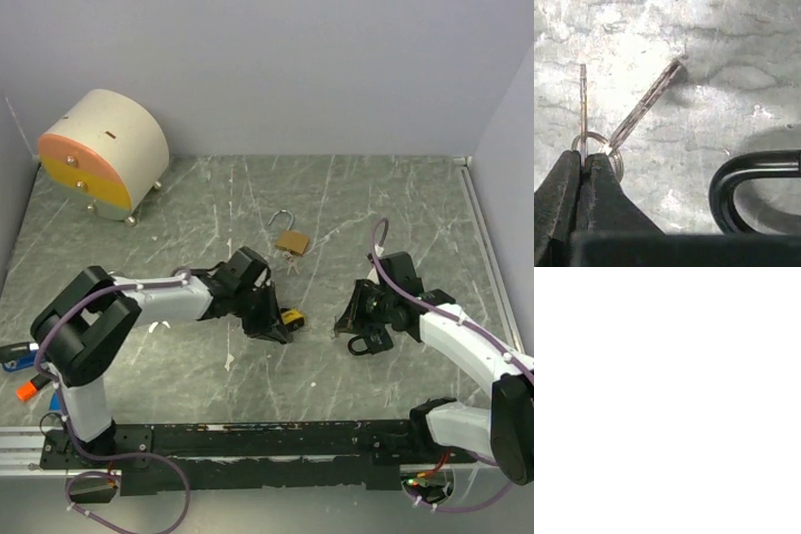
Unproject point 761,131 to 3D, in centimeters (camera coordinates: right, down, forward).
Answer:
(3.0, -0.1, 17.3)

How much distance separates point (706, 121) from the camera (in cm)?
18.0

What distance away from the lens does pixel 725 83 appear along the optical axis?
17.0 cm

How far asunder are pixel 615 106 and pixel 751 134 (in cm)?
5.2

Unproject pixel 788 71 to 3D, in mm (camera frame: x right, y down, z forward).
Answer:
(36, -19, 160)

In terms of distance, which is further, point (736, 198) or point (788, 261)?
point (736, 198)

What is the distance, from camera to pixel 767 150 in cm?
17.5

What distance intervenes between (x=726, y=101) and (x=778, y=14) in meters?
0.034

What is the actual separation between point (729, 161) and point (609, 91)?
0.173 ft

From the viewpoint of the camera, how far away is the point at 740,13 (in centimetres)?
15.7

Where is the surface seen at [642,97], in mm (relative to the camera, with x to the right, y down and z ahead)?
(-9, -13, 186)

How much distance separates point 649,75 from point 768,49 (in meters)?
0.043

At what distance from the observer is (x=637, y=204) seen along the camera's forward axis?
0.211 m

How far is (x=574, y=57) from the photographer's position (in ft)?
0.624

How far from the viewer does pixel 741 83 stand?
0.551ft

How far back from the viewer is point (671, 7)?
16.5 cm

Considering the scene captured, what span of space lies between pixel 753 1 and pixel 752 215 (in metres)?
0.078

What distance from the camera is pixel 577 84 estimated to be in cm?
19.6
